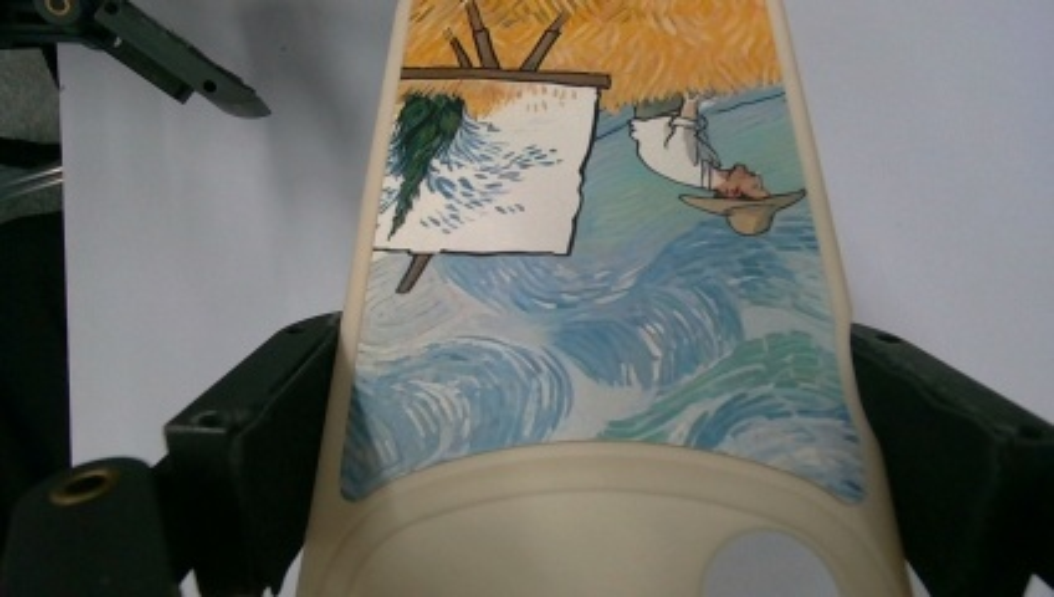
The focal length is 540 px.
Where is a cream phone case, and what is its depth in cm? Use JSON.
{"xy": [597, 416], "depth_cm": 7.4}
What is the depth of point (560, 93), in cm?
9.3
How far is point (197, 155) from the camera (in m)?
0.23
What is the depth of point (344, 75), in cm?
24.3
